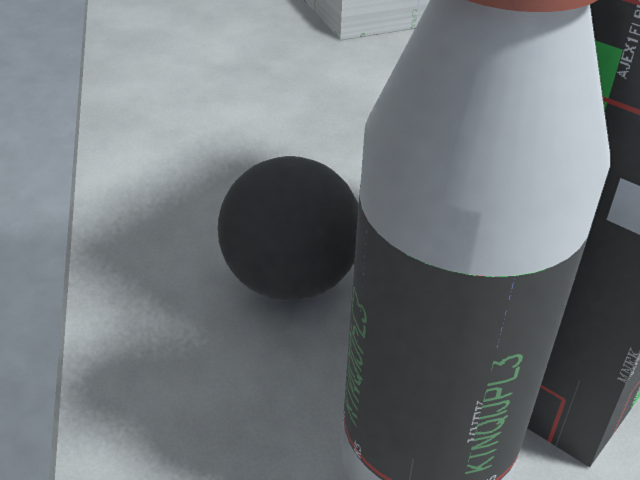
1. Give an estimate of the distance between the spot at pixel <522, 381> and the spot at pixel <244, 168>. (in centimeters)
18.5 cm
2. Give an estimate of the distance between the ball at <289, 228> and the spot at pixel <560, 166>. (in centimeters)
11.3 cm
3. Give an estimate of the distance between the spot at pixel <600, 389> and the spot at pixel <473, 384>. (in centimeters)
5.4 cm
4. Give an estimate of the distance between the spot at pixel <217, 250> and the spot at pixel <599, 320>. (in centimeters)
14.4 cm
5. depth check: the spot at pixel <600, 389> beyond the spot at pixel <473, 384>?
Yep
